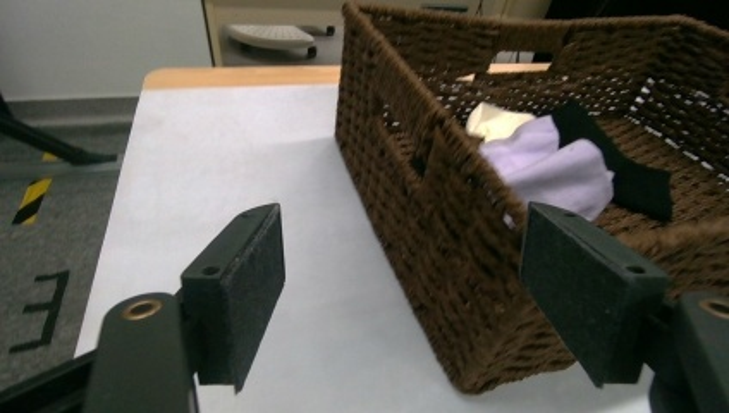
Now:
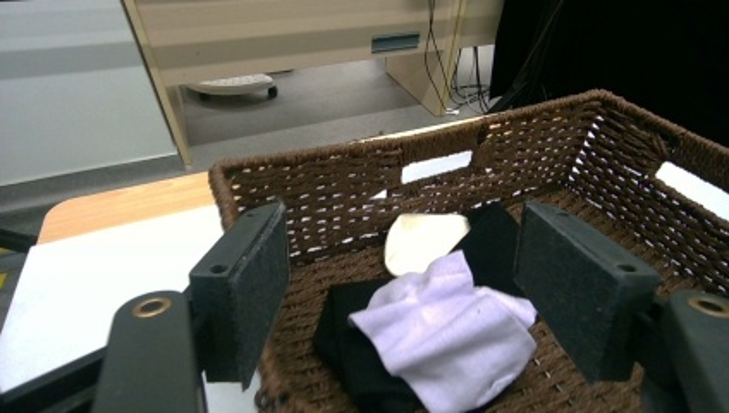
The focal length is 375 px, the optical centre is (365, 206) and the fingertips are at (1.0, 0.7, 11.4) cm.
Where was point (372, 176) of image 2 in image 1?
[467, 54]
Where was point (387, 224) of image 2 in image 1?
[469, 109]
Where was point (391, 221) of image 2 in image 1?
[472, 106]
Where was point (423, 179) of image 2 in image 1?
[507, 74]
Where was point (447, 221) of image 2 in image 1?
[522, 117]
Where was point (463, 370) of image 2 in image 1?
[549, 202]
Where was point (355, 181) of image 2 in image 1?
[451, 55]
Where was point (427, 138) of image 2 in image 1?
[522, 26]
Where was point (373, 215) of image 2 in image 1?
[459, 97]
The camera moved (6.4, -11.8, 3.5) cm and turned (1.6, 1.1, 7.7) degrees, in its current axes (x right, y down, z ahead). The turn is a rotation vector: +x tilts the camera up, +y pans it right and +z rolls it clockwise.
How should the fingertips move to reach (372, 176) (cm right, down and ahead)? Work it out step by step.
In image 1: (467, 54)
Lens distortion: small
Corrected for the turn = (467, 54) rotated by (-1.6, -1.1, -7.7) degrees = (438, 55)
Parallax in y = 55 - 176 = -121 px
Pixels from centre = 55 - 206 = -151 px
Depth = (focal length · move down - pixels from centre · move ahead) / parallax = (375 · (-11.8) - (-151) · 3.5) / (-121) = (-4425 - (-528.5)) / (-121) = -3896.5 / (-121) = 32.2 cm
Right of the camera = (x - centre x) · depth / focal length = (372 - 365) · 32.2 / 375 = 0.6 cm
Down from the camera = (y - centre y) · depth / focal length = (176 - 206) · 32.2 / 375 = -2.6 cm
From the fingertips = (right, down, depth) - fingertips = (0.6, -2.6, 32.2) - (1.0, 0.7, 11.4) = (-0.4, -3.3, 20.8) cm
Would the fingertips close on that exact spot? no
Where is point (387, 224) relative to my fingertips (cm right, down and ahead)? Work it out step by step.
In image 1: (469, 109)
Lens distortion: small
Corrected for the turn = (469, 109) rotated by (-1.6, -1.1, -7.7) degrees = (448, 108)
Parallax in y = 108 - 224 = -116 px
Pixels from centre = 108 - 206 = -98 px
Depth = (focal length · move down - pixels from centre · move ahead) / parallax = (375 · (-11.8) - (-98) · 3.5) / (-116) = (-4425 - (-343)) / (-116) = -4082 / (-116) = 35.2 cm
Right of the camera = (x - centre x) · depth / focal length = (387 - 365) · 35.2 / 375 = 2.1 cm
Down from the camera = (y - centre y) · depth / focal length = (224 - 206) · 35.2 / 375 = 1.7 cm
From the fingertips = (right, down, depth) - fingertips = (2.1, 1.7, 35.2) - (1.0, 0.7, 11.4) = (1.1, 1.0, 23.8) cm
Would the fingertips close on that exact spot? no
